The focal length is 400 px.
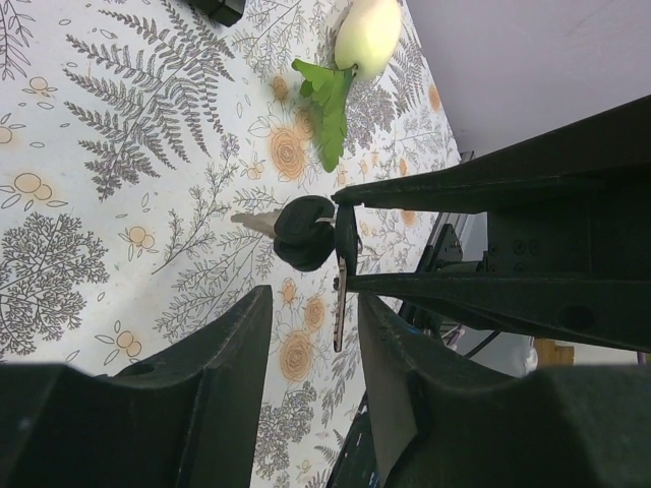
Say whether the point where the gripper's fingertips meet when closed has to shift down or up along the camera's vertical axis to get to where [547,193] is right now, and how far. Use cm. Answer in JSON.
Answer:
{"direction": "up", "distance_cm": 3.8}

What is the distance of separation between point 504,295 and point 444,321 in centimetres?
45.3

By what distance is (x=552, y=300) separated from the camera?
123 mm

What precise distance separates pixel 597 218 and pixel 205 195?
0.224 m

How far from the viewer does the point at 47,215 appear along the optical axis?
201 mm

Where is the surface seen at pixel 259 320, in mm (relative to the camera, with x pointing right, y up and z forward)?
(-17, -22, 119)

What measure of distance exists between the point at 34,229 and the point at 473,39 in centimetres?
61.4

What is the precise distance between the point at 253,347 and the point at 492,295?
0.079 meters

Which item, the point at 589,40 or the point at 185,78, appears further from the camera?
the point at 589,40

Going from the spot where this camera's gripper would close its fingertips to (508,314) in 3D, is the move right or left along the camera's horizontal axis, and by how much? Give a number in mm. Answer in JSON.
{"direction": "right", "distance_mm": 63}

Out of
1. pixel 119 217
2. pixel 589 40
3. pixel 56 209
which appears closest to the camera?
pixel 56 209

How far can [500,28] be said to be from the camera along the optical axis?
561mm

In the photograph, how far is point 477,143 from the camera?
2.295 feet

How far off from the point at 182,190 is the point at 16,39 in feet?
0.365

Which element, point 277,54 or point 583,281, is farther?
point 277,54

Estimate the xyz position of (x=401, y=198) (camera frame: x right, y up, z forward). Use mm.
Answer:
(32, 19, 152)

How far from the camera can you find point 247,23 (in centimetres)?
31.8

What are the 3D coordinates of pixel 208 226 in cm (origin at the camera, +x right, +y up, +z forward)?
(-7.6, 1.5, 27.6)

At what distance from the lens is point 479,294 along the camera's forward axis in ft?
0.434

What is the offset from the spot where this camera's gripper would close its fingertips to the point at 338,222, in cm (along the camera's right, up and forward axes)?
(0.9, 2.8, 0.1)

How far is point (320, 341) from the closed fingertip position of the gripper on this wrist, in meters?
0.219

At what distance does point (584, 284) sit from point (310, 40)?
347 mm

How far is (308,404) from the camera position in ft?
1.115

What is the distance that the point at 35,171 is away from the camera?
0.649 feet

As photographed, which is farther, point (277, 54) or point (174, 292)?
point (277, 54)

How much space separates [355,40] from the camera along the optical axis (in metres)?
0.380

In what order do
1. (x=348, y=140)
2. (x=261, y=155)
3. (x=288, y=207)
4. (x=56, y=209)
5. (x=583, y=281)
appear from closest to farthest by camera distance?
1. (x=583, y=281)
2. (x=288, y=207)
3. (x=56, y=209)
4. (x=261, y=155)
5. (x=348, y=140)
